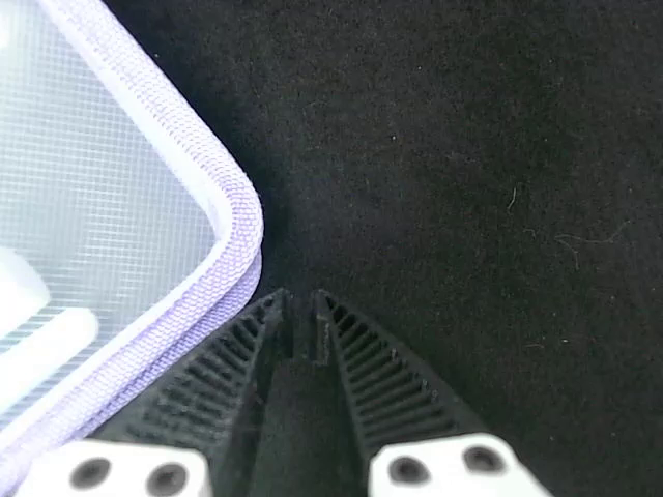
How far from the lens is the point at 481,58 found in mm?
192

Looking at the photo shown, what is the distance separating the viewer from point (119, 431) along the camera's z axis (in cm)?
8.4

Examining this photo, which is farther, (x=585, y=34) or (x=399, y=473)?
(x=585, y=34)

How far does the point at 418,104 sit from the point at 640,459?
0.554ft

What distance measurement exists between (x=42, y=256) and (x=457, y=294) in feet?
0.523

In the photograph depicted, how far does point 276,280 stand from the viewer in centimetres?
18.1

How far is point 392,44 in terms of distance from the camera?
0.190 metres

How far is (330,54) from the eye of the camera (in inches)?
7.39

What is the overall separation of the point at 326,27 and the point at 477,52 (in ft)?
0.203

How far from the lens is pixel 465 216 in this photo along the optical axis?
0.617ft

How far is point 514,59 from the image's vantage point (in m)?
0.193

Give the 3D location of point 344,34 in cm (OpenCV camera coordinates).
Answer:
(0.8, -8.5, 18.9)

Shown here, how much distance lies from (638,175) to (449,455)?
173 millimetres

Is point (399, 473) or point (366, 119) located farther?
point (366, 119)

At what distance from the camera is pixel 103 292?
17.8 cm

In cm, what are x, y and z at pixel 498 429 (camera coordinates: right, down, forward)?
(6.8, 7.2, 18.5)

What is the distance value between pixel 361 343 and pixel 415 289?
7.6 centimetres

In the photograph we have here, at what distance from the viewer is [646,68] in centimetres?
19.6

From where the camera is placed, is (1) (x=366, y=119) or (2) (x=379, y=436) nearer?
(2) (x=379, y=436)

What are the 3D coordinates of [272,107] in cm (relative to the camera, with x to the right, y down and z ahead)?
(-2.0, -5.5, 18.5)

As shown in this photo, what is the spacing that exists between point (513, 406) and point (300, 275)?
0.323 ft
